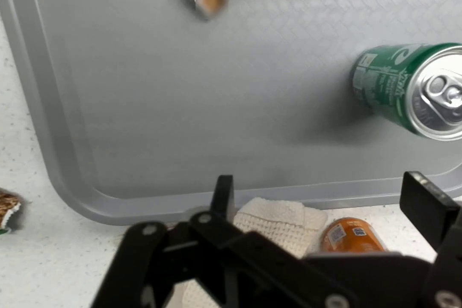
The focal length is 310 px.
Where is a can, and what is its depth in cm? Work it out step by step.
Location: (428, 84)
Endpoints: (426, 44), (426, 137)
Size in the image = 137 - 44 = 93 px
Actual size ≈ 5.4 cm
Distance = focal length · actual size / size in the image = 310 · 5.4 / 93 = 18.0 cm
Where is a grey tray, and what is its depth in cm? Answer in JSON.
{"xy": [177, 99], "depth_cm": 27.4}
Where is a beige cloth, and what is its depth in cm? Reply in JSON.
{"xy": [289, 223], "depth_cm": 25.7}
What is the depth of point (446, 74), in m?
0.175
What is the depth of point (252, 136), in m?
0.287
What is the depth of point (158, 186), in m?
0.298
